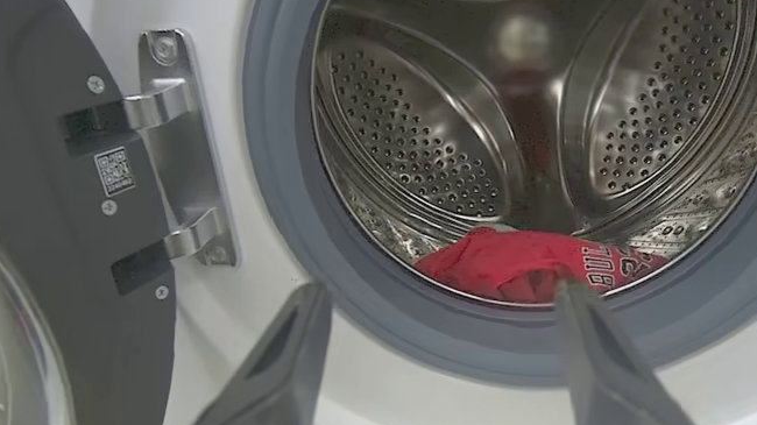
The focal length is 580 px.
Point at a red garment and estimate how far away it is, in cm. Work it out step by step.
Location: (501, 264)
Edges: (536, 303), (542, 233)
Size in the image = sqrt((542 - 536)^2 + (303 - 233)^2) = 70 px
Actual size: about 5.5 cm
Depth = focal length * actual size / size in the image = 580 * 5.5 / 70 = 45.6 cm
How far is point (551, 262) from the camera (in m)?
0.445
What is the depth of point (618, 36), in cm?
63.9
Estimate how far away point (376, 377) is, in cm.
41.3
